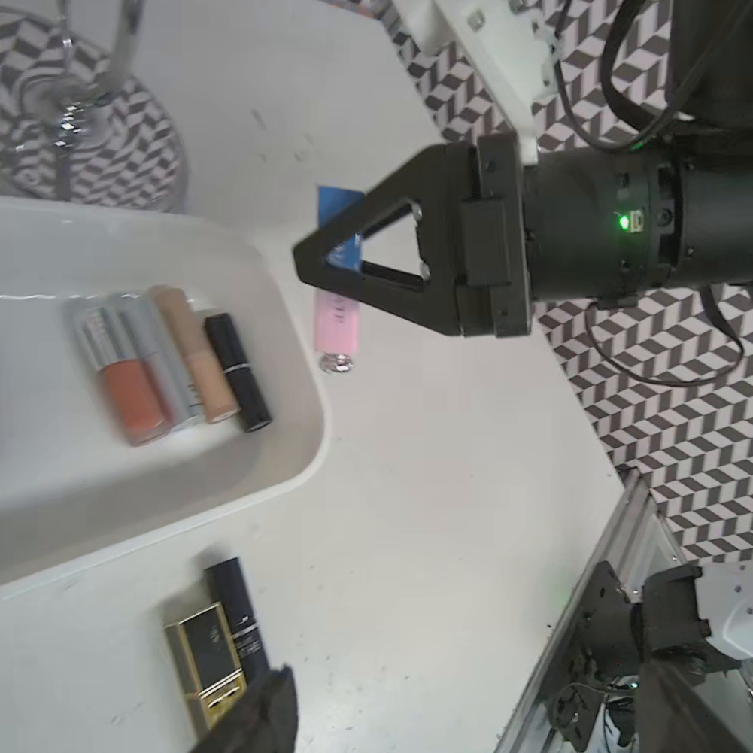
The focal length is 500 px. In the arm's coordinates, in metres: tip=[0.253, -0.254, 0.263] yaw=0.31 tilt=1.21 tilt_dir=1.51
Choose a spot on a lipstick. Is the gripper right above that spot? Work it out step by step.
Lipstick: at (336, 318)
Going straight down, the gripper lands at: (93, 728)
Gap right in the picture ~ 0.024 m
Gap up in the picture ~ 0.167 m
Picture right, in the arm's axes = (cos(yaw), sin(yaw)) = (cos(0.31), sin(0.31)) = (0.952, 0.305)
Picture up, in the arm's axes = (-sin(yaw), cos(yaw)) = (-0.305, 0.952)
Move = gap right * picture right + gap up * picture up = 0.024 * (0.952, 0.305) + 0.167 * (-0.305, 0.952) = (-0.028, 0.166) m
New position = tip + move = (0.253, -0.254) + (-0.028, 0.166) = (0.225, -0.088) m
Length of the move = sqrt((-0.028)**2 + 0.166**2) = 0.168 m
Lined up (within 0.02 m)? 0.168 >= 0.02, so no
